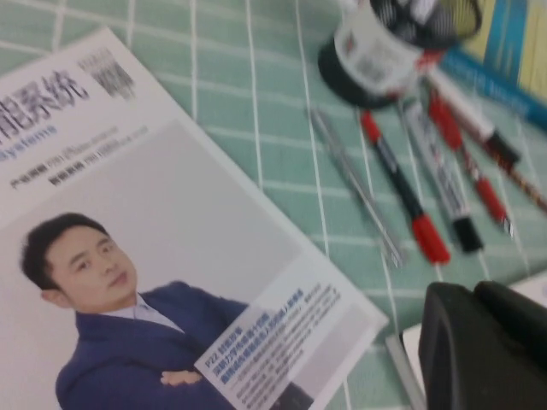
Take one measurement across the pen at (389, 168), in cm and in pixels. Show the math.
Physical size ≈ 13.2 cm
Endpoints: (361, 116), (441, 262)
Apparent size = √((441 - 361)² + (262 - 116)²) = 166 px
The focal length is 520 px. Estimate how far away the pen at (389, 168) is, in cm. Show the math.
Distance from the camera = focal length × physical size / apparent size = 520 × 13.2 / 166 = 41.3 cm
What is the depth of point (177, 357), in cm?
29.2
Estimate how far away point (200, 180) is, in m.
0.34
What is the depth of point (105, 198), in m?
0.31
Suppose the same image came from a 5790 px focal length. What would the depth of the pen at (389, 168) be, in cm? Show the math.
Distance from the camera = focal length × physical size / apparent size = 5790 × 13.2 / 166 = 460.4 cm
